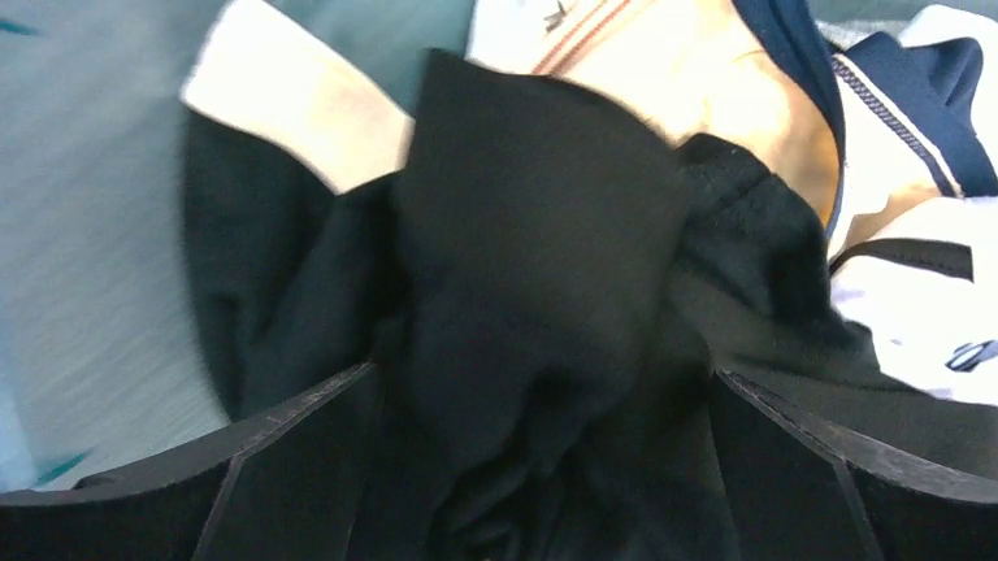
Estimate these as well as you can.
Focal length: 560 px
<question>Depth to the fabric seen at (x=973, y=279), please. In millimetres, please. Roughly is fine.</question>
<answer>146 mm</answer>
<question>side-to-side offset of the fabric seen at (x=973, y=279) from fingertips
In millimetres, please. Roughly is fine.</question>
<answer>114 mm to the right</answer>
